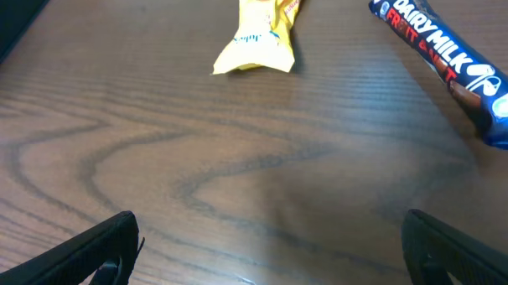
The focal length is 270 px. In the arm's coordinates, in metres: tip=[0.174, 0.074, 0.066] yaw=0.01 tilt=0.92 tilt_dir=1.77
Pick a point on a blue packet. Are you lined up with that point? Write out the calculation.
Blue packet: at (496, 103)
Where the gripper would land if lowered vertically: (296, 249)
Error right in the picture ≈ 0.117 m
Error up in the picture ≈ 0.070 m
Picture right, in the arm's axes = (cos(yaw), sin(yaw)) = (cos(0.01), sin(0.01)) = (1.000, 0.010)
Picture up, in the arm's axes = (-sin(yaw), cos(yaw)) = (-0.010, 1.000)
Move = error right × picture right + error up × picture up = 0.117 × (1.000, 0.010) + 0.070 × (-0.010, 1.000) = (0.116, 0.071) m
New position = tip + move = (0.174, 0.074) + (0.116, 0.071) = (0.290, 0.145) m
Distance to move = √(0.116² + 0.071²) = 0.136 m
Lined up (within 0.02 m)? 0.136 ≥ 0.02, so no
